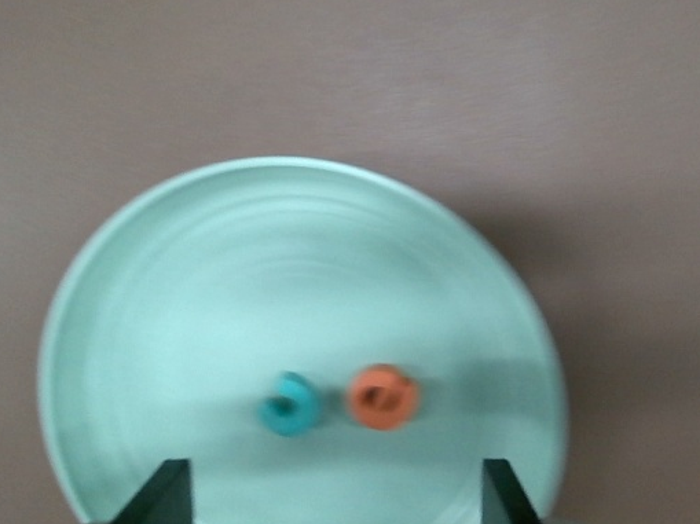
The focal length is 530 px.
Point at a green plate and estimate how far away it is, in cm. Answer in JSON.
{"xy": [135, 253], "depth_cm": 20.3}
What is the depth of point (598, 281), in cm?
20.1
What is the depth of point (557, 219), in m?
0.198
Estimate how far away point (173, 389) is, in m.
0.220
